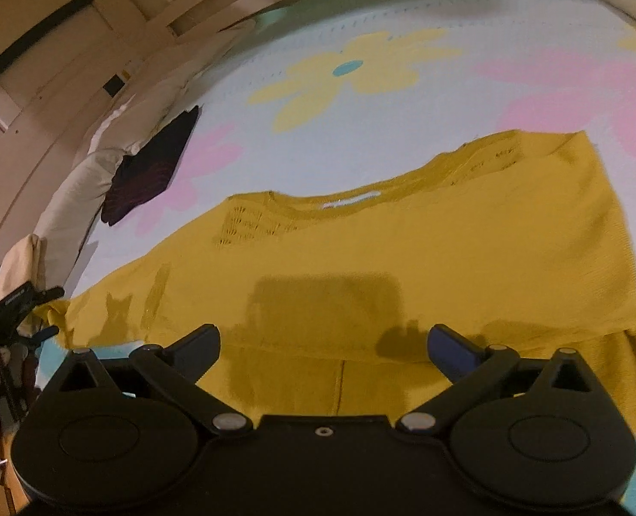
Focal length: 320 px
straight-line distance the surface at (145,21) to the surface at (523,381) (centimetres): 139
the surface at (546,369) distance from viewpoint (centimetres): 7
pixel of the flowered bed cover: (364,67)
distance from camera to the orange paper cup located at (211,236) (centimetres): orange paper cup not found
